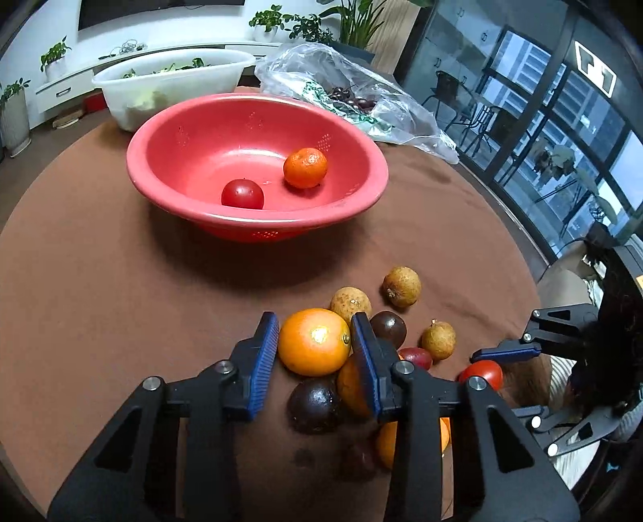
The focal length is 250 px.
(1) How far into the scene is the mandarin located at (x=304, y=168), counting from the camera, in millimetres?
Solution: About 194 millimetres
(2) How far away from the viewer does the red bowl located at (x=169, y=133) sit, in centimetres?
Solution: About 15.6 centimetres
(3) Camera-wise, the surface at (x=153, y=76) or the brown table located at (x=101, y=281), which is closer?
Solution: The brown table located at (x=101, y=281)
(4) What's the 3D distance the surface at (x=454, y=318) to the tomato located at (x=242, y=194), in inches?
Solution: About 7.2 inches
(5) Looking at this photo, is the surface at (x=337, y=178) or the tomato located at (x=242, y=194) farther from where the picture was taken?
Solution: The surface at (x=337, y=178)
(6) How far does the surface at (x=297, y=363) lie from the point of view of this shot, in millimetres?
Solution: About 108 millimetres
